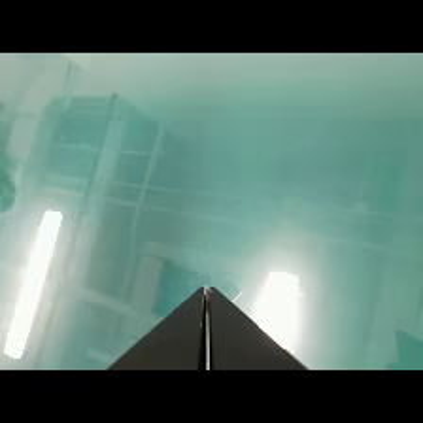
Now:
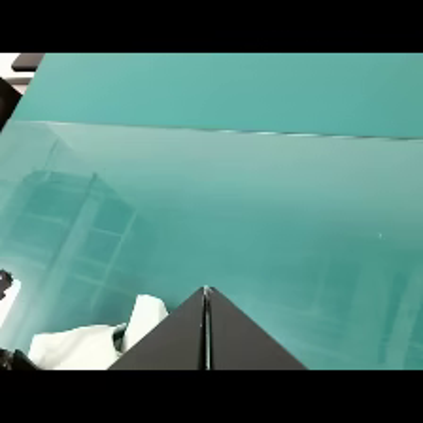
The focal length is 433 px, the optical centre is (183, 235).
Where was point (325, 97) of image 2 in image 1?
out of view
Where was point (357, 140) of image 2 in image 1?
out of view
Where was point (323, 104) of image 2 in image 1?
out of view
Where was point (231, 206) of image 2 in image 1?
[229, 93]
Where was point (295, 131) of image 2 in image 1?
out of view
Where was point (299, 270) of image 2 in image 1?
[319, 162]
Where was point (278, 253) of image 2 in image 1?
[292, 144]
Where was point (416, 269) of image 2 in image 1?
out of view
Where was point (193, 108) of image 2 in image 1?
out of view
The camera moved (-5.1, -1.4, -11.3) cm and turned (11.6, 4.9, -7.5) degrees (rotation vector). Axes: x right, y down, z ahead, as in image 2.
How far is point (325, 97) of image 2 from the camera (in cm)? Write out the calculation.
Match in image 1: out of view, so can't triangulate
Estimated depth ≈ 71.6 cm
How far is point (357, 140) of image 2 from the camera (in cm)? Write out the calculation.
Match in image 1: out of view, so can't triangulate
Estimated depth ≈ 65.8 cm
